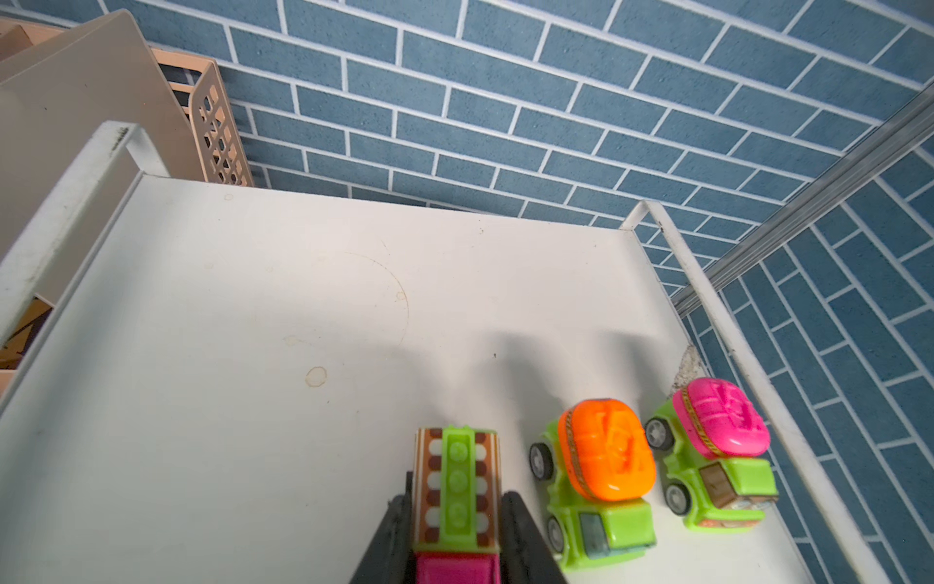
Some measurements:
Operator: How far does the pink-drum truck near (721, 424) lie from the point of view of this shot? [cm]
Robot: ~12.4 centimeters
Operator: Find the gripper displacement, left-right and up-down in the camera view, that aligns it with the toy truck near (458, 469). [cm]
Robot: right: 0.0 centimeters, up: 2.1 centimeters
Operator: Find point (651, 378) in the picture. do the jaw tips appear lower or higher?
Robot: lower
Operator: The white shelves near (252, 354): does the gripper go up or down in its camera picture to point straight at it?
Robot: up
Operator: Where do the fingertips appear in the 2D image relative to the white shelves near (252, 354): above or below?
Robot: below
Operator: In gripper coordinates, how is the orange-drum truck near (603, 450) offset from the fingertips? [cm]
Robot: right: 4.6 centimeters, up: 0.6 centimeters, forward: 1.1 centimeters
